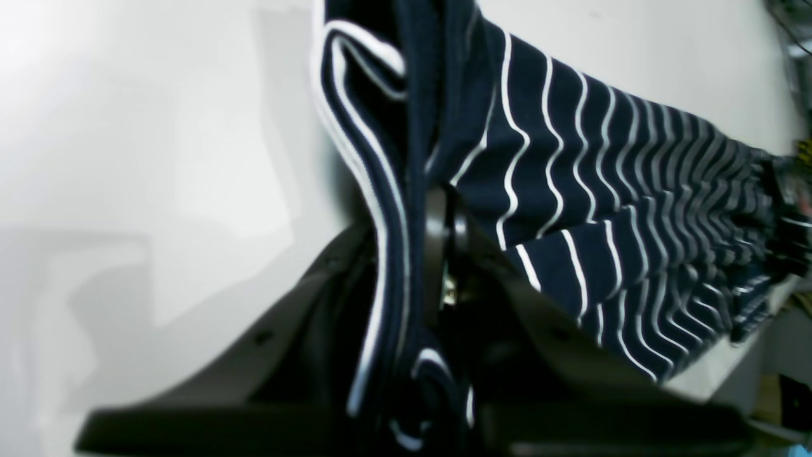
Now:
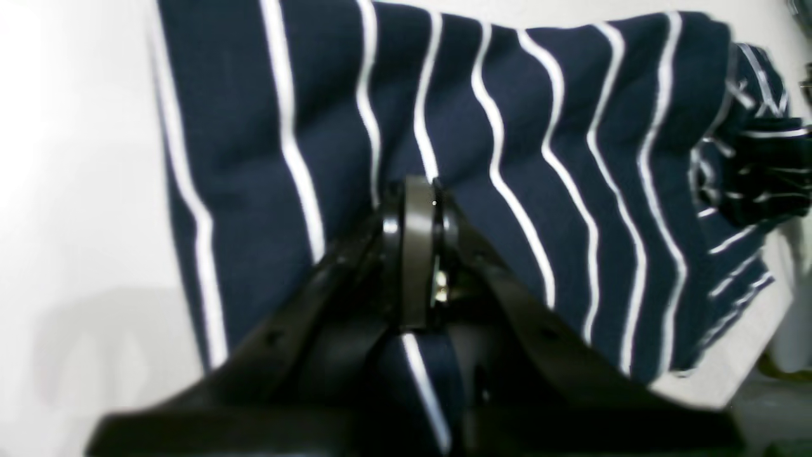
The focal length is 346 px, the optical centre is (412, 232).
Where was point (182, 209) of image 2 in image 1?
moved
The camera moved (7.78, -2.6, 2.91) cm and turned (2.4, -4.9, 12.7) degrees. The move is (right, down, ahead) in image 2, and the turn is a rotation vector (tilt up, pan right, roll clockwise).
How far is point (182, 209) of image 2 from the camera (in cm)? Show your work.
Match in image 1: it moved, so can't triangulate
Depth by eye ≈ 10.8 cm
